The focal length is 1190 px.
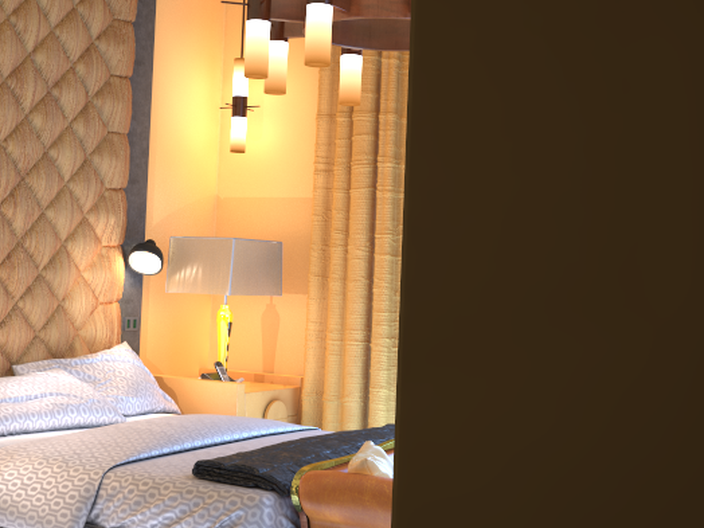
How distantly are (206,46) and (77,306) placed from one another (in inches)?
73.3

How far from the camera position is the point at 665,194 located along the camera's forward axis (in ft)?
2.99

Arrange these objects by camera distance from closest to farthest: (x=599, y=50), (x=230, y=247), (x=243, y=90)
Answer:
(x=599, y=50)
(x=230, y=247)
(x=243, y=90)

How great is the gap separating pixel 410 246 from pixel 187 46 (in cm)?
592

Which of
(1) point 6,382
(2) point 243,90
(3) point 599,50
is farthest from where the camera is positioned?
(2) point 243,90

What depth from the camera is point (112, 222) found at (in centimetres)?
606

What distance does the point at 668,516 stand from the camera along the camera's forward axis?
905 mm

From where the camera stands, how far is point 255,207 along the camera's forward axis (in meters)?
6.88

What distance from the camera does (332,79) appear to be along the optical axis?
646cm

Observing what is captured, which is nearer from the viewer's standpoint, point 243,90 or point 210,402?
point 210,402

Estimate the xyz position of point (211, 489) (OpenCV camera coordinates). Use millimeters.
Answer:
(-473, 759, 4031)

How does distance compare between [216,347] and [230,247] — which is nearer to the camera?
[230,247]

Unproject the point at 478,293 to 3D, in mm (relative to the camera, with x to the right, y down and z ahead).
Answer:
(105, 24, 986)

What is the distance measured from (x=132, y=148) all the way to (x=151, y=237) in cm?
53

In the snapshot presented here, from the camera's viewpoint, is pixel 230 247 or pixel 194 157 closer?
pixel 230 247

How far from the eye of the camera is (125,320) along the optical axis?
20.5ft

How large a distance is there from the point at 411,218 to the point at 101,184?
518 centimetres

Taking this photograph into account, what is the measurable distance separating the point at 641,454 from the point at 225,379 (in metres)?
5.40

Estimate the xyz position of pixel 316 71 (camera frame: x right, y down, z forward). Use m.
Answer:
(-0.20, -1.09, 6.71)

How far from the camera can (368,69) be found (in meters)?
6.29

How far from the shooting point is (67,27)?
5.76m

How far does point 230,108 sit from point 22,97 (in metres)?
1.50

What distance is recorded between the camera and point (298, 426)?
5472 millimetres
